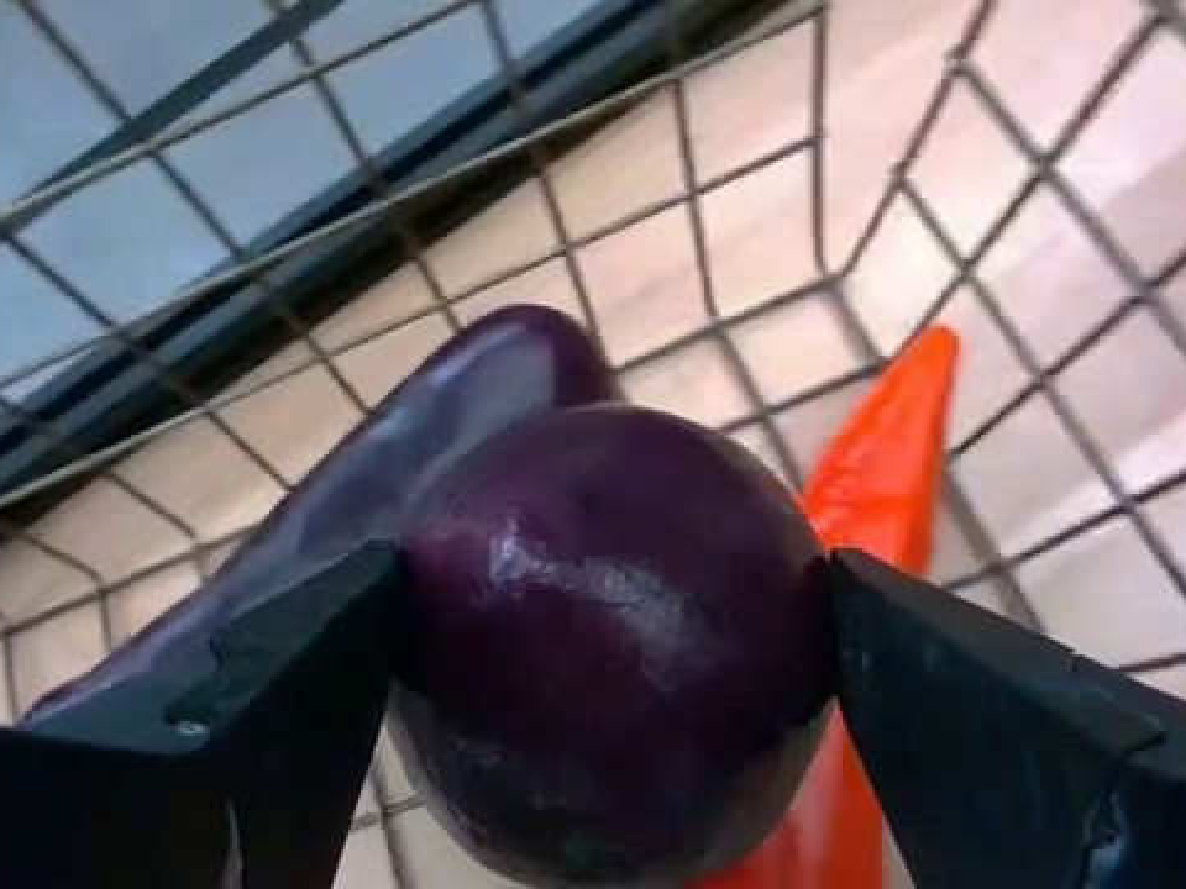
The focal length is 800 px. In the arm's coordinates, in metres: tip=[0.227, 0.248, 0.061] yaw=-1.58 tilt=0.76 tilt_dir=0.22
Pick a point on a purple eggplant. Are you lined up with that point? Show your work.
Purple eggplant: at (601, 645)
Going straight down, the gripper lands at: (607, 593)
Gap right in the picture ≈ 0.001 m
Gap up in the picture ≈ -0.010 m
Picture right, in the arm's axes = (cos(yaw), sin(yaw)) = (cos(-1.58), sin(-1.58)) = (-0.009, -1.000)
Picture up, in the arm's axes = (-sin(yaw), cos(yaw)) = (1.000, -0.009)
Move = gap right × picture right + gap up × picture up = 0.001 × (-0.009, -1.000) + (-0.010) × (1.000, -0.009) = (-0.010, -0.001) m
New position = tip + move = (0.227, 0.248) + (-0.010, -0.001) = (0.217, 0.247) m
Length of the move = √((-0.010)² + (-0.001)²) = 0.010 m
Lined up (within 0.02 m)? 0.010 < 0.02, so yes
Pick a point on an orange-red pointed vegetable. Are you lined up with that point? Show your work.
Orange-red pointed vegetable: at (878, 470)
Going straight down, the gripper lands at: (607, 593)
Gap right in the picture ≈ 0.049 m
Gap up in the picture ≈ 0.033 m
Picture right, in the arm's axes = (cos(yaw), sin(yaw)) = (cos(-1.58), sin(-1.58)) = (-0.009, -1.000)
Picture up, in the arm's axes = (-sin(yaw), cos(yaw)) = (1.000, -0.009)
Move = gap right × picture right + gap up × picture up = 0.049 × (-0.009, -1.000) + 0.033 × (1.000, -0.009) = (0.033, -0.049) m
New position = tip + move = (0.227, 0.248) + (0.033, -0.049) = (0.260, 0.199) m
Length of the move = √(0.033² + (-0.049)²) = 0.059 m
Lined up (within 0.02 m)? 0.059 ≥ 0.02, so no
